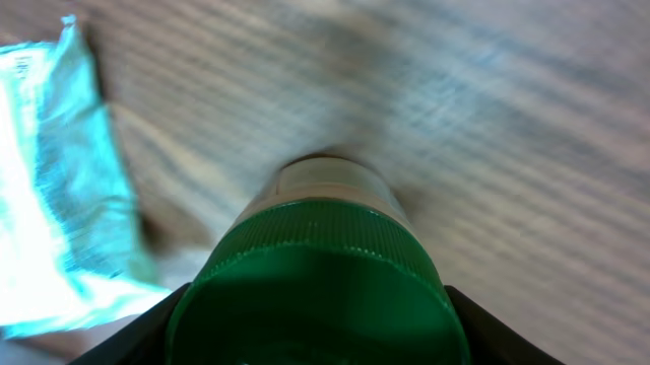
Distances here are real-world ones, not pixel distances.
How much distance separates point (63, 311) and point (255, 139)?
0.344 feet

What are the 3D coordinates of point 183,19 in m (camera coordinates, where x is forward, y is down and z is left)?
(0.135, -0.067, 0.057)

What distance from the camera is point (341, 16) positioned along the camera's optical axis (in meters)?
0.13

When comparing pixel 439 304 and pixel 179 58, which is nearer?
pixel 439 304

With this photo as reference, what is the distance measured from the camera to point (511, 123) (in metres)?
0.13

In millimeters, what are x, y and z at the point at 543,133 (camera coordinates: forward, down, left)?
(133, -20, -90)

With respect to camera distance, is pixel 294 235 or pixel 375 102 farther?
pixel 375 102

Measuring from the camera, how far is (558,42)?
4.91 inches

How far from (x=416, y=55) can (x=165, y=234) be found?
0.14 metres

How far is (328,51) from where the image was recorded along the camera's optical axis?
0.437 feet

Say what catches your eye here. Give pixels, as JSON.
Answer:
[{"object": "green cap", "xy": [320, 274]}]

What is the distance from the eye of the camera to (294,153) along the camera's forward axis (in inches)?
5.70

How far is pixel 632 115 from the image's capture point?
0.422 ft

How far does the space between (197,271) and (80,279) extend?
4.9 cm

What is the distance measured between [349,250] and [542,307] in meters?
0.14

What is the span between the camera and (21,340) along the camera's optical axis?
0.18 m

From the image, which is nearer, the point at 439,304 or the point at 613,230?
the point at 439,304

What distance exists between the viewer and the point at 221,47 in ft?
0.45
